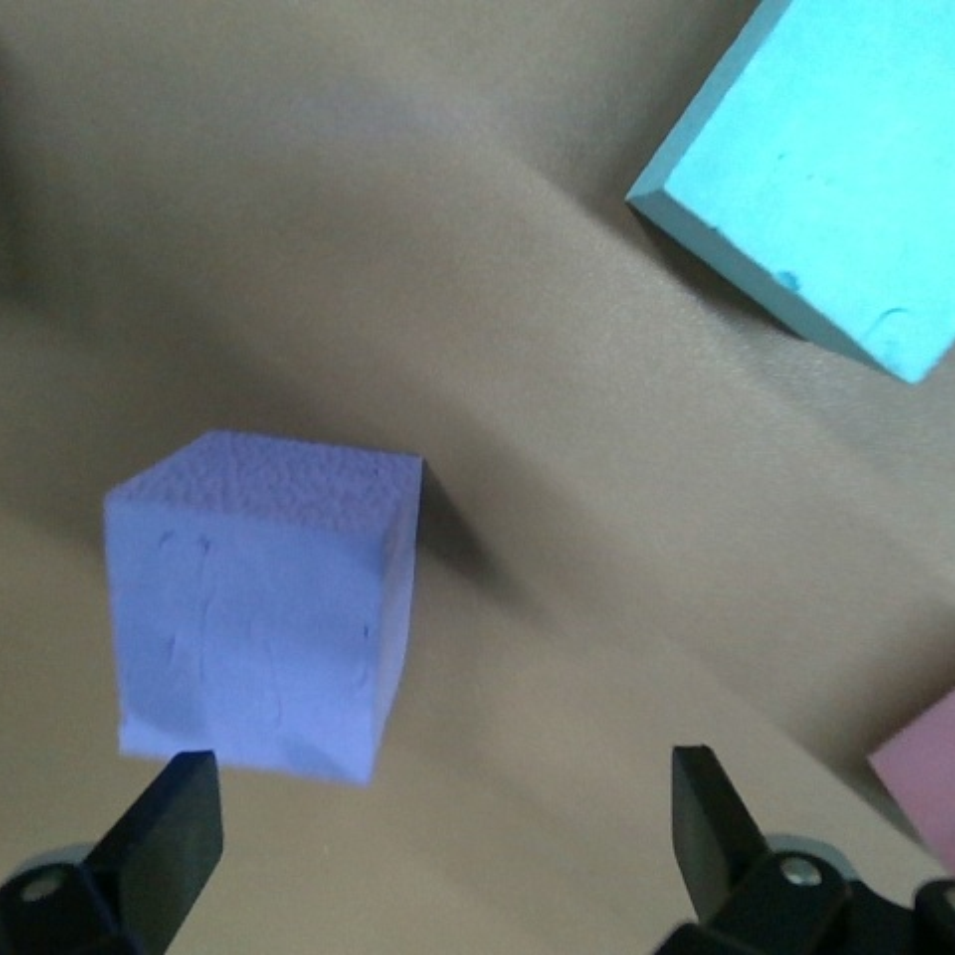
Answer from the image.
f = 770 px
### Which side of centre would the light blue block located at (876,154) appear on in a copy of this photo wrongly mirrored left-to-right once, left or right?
Left.

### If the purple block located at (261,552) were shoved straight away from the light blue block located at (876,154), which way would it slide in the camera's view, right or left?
Left.

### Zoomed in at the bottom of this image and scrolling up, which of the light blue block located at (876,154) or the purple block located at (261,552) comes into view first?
The purple block.

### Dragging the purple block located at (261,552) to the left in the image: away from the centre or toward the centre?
Away from the centre.

